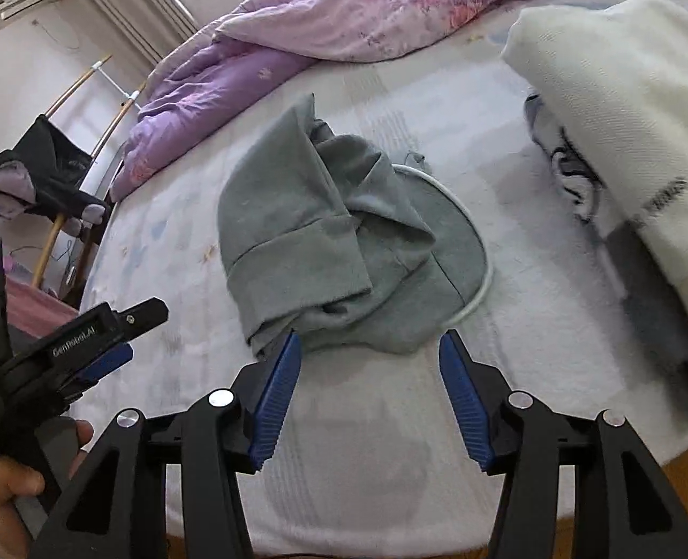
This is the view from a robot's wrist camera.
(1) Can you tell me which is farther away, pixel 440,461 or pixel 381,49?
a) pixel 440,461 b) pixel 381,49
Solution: b)
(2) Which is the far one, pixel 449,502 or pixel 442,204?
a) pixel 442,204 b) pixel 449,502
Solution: a)
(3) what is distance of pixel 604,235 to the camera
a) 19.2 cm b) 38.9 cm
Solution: a)
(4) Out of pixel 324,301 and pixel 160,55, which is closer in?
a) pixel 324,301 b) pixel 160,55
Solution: a)
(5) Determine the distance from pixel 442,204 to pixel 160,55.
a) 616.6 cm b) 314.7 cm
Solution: b)
